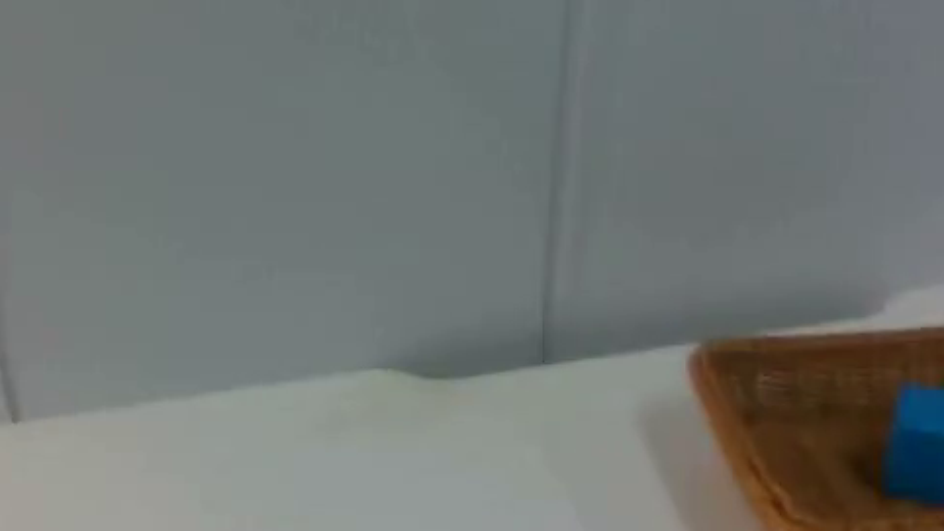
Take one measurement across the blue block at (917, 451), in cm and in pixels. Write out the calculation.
Actual size ≈ 6.8 cm
Edges: (917, 386), (917, 500)
Apparent size = 500 − 386 = 114 px
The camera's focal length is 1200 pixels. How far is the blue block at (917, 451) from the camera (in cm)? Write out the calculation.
Depth = focal length × actual size / apparent size = 1200 × 6.8 / 114 = 71.6 cm
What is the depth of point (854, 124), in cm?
89.6
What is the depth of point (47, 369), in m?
0.857
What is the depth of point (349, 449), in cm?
81.4
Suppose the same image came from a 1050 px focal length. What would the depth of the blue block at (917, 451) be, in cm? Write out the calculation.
Depth = focal length × actual size / apparent size = 1050 × 6.8 / 114 = 62.6 cm
